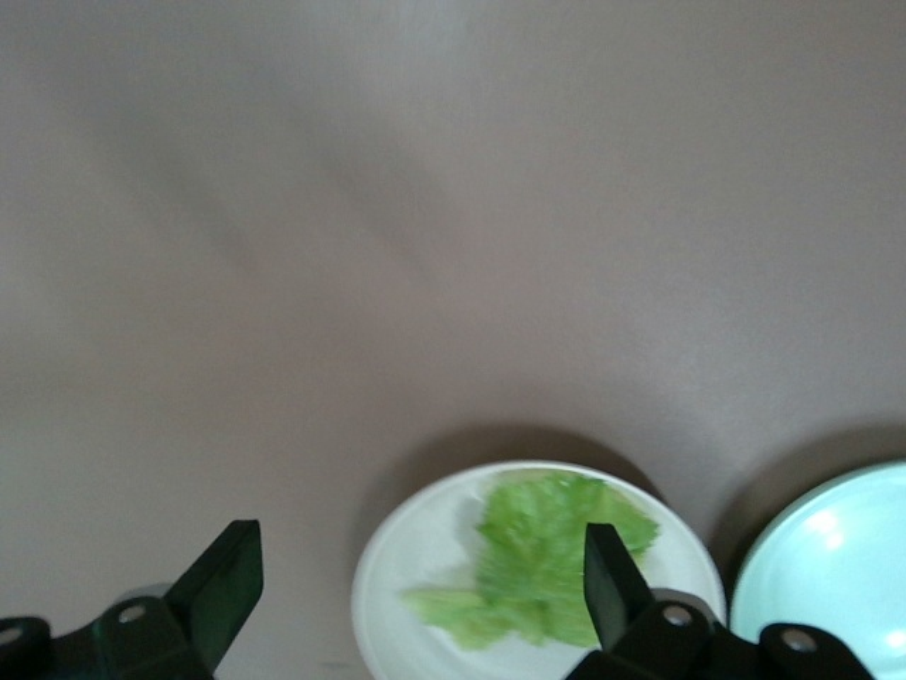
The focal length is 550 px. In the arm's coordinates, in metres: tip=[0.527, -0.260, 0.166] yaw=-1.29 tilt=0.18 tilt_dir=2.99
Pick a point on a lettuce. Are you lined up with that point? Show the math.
Lettuce: pixel (545, 574)
Spot straight below the gripper: (461, 379)
Error right in the picture ≈ 0.051 m
Error up in the picture ≈ -0.124 m
Picture right, in the arm's axes = (cos(yaw), sin(yaw)) = (cos(-1.29), sin(-1.29)) = (0.277, -0.961)
Picture up, in the arm's axes = (-sin(yaw), cos(yaw)) = (0.961, 0.277)
Move = error right × picture right + error up × picture up = 0.051 × (0.277, -0.961) + (-0.124) × (0.961, 0.277) = (-0.105, -0.083) m
Target = tip + move = (0.527, -0.260) + (-0.105, -0.083) = (0.422, -0.343) m
Length of the move = √((-0.105)² + (-0.083)²) = 0.134 m
Lined up (within 0.02 m)? 0.134 ≥ 0.02, so no
